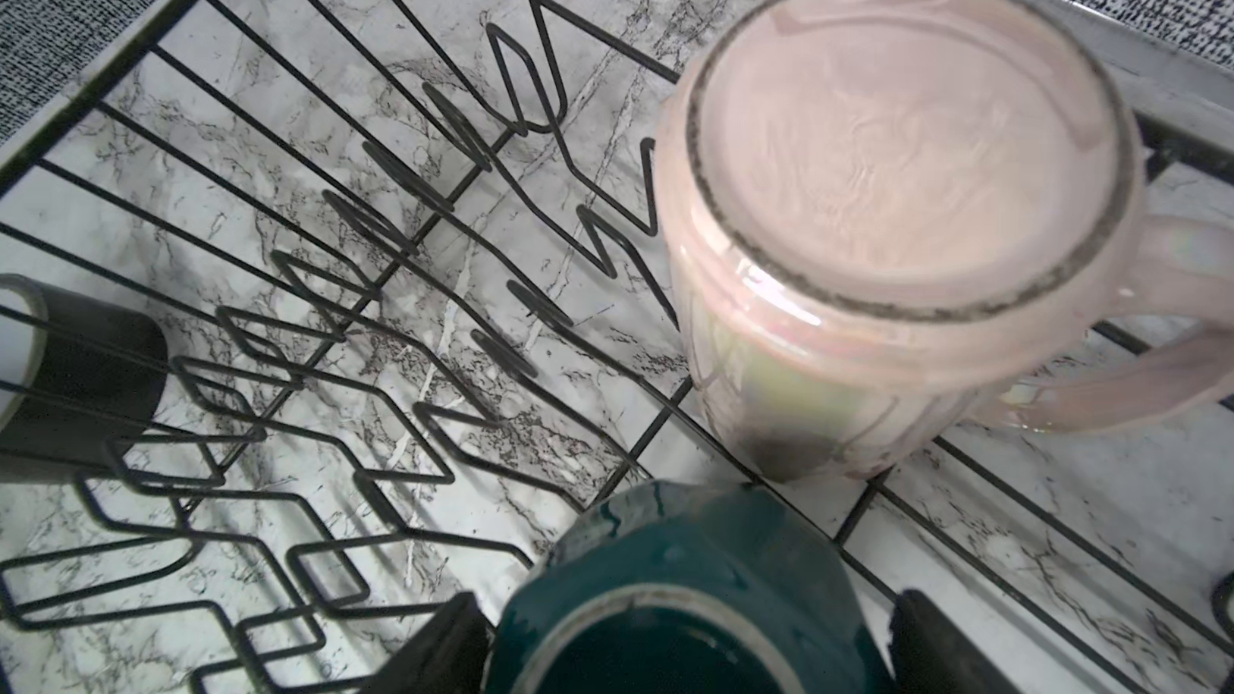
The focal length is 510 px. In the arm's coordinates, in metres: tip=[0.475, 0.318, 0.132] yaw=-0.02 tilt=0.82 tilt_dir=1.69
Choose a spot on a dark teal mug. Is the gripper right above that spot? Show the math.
Dark teal mug: pixel (668, 685)
Where the gripper would land: (688, 628)
Offset right in the image ≈ 0.001 m
Offset up in the image ≈ -0.004 m
Image right, in the arm's axes = (cos(yaw), sin(yaw)) = (cos(-0.02), sin(-0.02)) = (1.000, -0.020)
Image up, in the arm's axes = (-sin(yaw), cos(yaw)) = (0.020, 1.000)
Move = offset right × image right + offset up × image up = 0.001 × (1.000, -0.020) + (-0.004) × (0.020, 1.000) = (0.001, -0.004) m
Goal = tip + move = (0.475, 0.318) + (0.001, -0.004) = (0.476, 0.314) m
Distance to move = √(0.001² + (-0.004)²) = 0.004 m
Lined up (within 0.02 m)? 0.004 < 0.02, so yes
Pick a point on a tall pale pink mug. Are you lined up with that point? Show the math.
Tall pale pink mug: pixel (882, 212)
Where the gripper would land: (688, 628)
Offset right in the image ≈ 0.036 m
Offset up in the image ≈ 0.060 m
Image right, in the arm's axes = (cos(yaw), sin(yaw)) = (cos(-0.02), sin(-0.02)) = (1.000, -0.020)
Image up, in the arm's axes = (-sin(yaw), cos(yaw)) = (0.020, 1.000)
Move = offset right × image right + offset up × image up = 0.036 × (1.000, -0.020) + 0.060 × (0.020, 1.000) = (0.037, 0.059) m
Goal = tip + move = (0.475, 0.318) + (0.037, 0.059) = (0.512, 0.377) m
Distance to move = √(0.037² + 0.059²) = 0.070 m
Lined up (within 0.02 m)? 0.070 ≥ 0.02, so no
